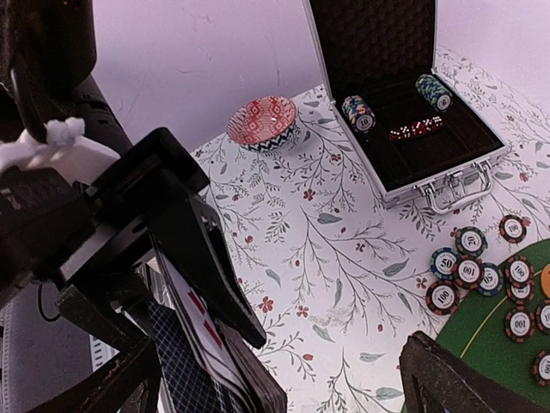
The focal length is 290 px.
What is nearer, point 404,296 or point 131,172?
point 131,172

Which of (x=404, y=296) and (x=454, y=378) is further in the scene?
(x=404, y=296)

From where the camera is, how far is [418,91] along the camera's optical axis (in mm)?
433

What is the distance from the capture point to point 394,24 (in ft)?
1.176

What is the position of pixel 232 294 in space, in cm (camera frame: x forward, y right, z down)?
(11.8, -1.8, 3.8)

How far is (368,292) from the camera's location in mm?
310

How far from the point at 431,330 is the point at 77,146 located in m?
0.330

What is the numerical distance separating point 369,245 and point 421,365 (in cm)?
26.9

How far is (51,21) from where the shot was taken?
0.076 meters

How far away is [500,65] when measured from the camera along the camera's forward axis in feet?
1.321

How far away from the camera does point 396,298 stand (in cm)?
29.5

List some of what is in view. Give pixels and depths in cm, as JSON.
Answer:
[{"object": "open aluminium case", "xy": [369, 34], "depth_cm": 37.1}]

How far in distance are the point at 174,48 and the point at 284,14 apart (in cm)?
21.8

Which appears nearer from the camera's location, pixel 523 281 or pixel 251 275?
pixel 523 281

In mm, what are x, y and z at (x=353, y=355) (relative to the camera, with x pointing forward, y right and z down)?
(276, 82, 160)

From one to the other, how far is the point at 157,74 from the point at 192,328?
52.5 centimetres

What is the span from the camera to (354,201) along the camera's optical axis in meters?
0.382

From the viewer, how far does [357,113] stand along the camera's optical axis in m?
0.417
